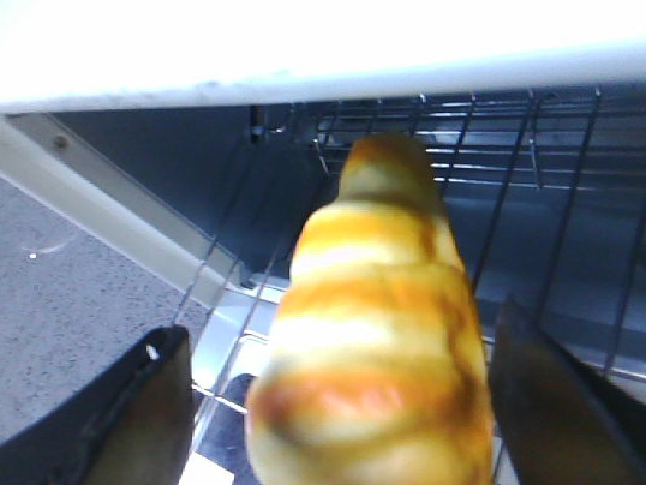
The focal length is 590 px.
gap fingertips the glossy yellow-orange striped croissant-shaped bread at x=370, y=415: 19 mm
